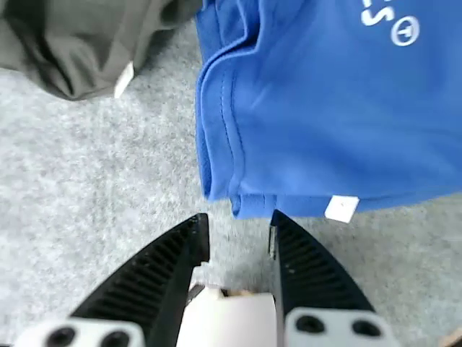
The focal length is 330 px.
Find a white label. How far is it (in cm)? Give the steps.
Position in the image: (341, 208)
Edges: (328, 204), (355, 211)
Apparent size = sqrt((355 - 328)^2 + (211 - 204)^2) = 28 px
Real size ≈ 1.8 cm
Depth = focal length * real size / apparent size = 330 * 1.8 / 28 = 21.2 cm
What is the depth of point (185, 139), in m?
0.202
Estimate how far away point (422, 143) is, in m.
0.179
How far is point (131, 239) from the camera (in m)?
0.230
